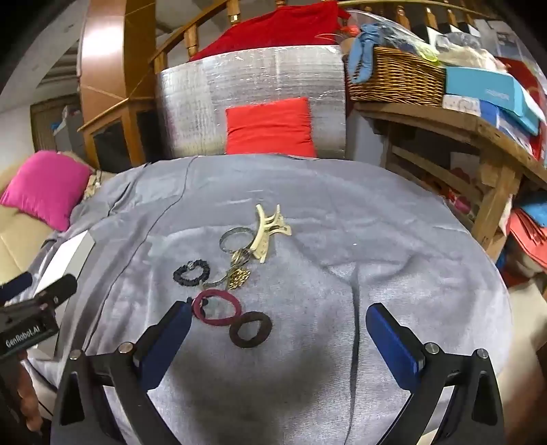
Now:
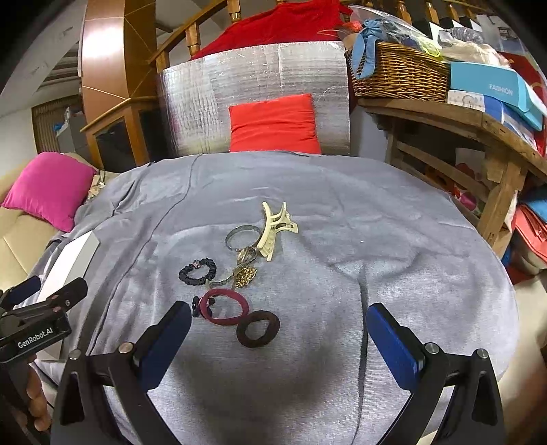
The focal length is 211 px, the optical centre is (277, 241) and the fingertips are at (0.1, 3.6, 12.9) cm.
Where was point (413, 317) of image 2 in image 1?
[406, 319]
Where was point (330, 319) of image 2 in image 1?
[322, 320]
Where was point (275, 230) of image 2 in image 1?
[268, 233]
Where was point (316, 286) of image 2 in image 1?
[308, 288]
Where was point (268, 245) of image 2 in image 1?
[261, 247]
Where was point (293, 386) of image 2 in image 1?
[286, 386]
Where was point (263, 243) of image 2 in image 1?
[256, 245]
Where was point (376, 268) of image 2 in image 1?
[369, 271]
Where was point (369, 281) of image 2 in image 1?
[362, 283]
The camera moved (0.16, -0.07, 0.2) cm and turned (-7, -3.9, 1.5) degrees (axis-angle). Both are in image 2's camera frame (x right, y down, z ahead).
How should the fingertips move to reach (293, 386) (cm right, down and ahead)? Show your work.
In image 1: (286, 386)
Lens distortion: too large to triangulate
Depth ≈ 15.8 cm
Right of the camera ≈ 1.4 cm
Down from the camera ≈ 13.3 cm
Offset = (right, down, depth) - fingertips = (1.4, 13.3, 15.8) - (0.1, 3.6, 12.9) = (1.3, 9.7, 2.9) cm
Would closing now pinch that exact spot? no
